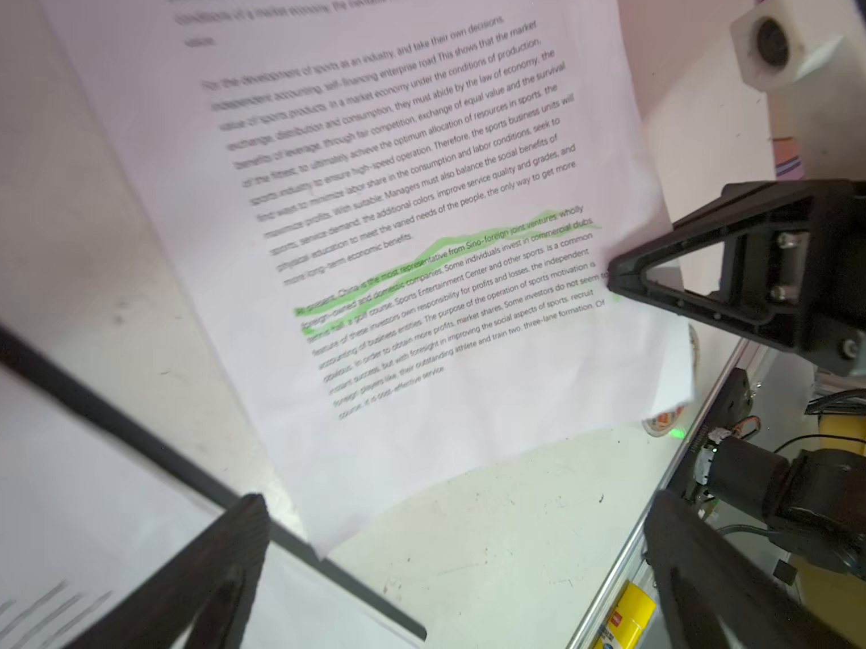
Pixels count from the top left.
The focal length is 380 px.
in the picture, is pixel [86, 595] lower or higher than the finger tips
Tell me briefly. Pixel [86, 595] is lower in the picture.
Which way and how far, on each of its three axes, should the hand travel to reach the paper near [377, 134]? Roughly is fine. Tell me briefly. Reaching the paper near [377, 134] means the fingers travel 0.03m to the left, 0.07m up and 0.12m forward.
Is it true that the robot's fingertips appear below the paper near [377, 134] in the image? Yes.
